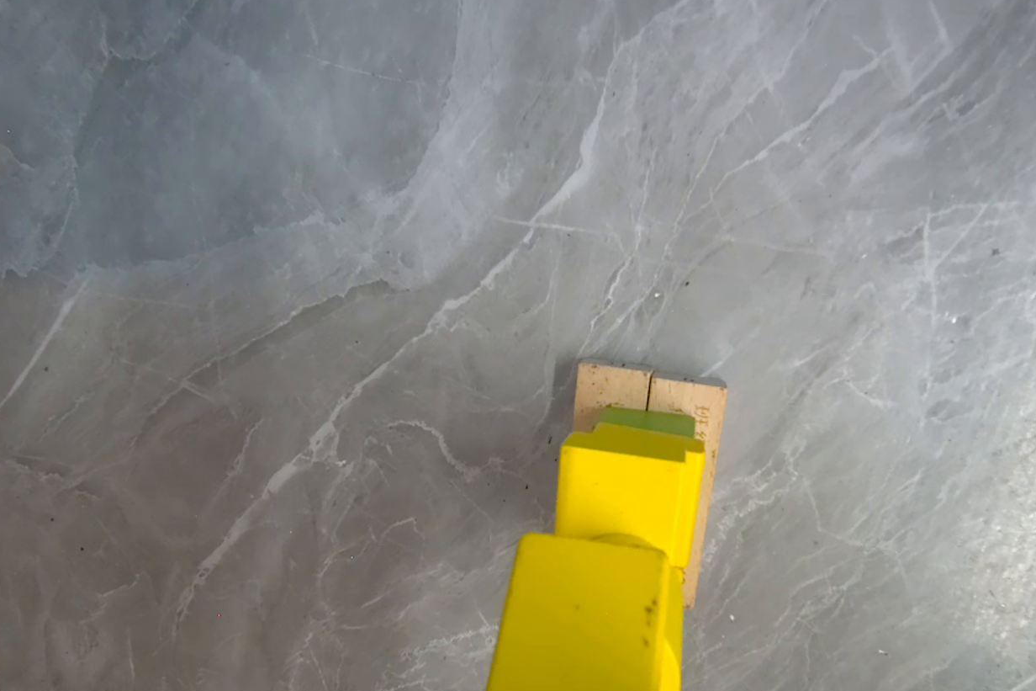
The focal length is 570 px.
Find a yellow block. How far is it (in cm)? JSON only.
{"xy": [578, 688], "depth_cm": 8.7}
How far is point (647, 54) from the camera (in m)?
0.181
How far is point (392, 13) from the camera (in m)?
0.197
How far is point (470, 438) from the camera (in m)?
0.222
